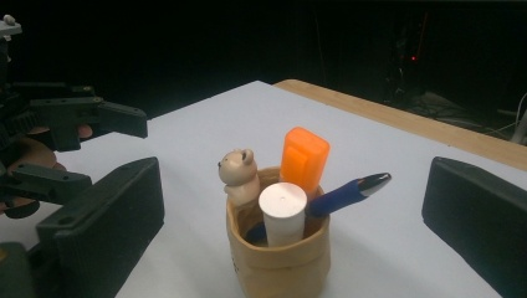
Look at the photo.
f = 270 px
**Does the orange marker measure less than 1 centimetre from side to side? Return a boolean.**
False

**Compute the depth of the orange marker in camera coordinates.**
15.4 centimetres.

